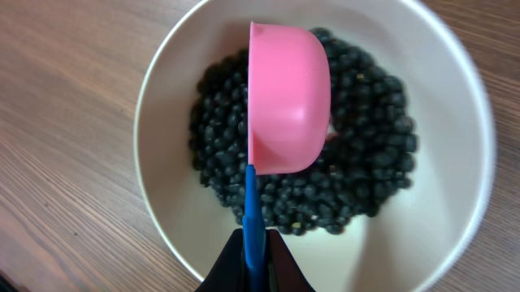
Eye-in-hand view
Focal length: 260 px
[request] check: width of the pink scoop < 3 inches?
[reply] yes
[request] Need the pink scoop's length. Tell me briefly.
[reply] Approximately 2.7 inches.
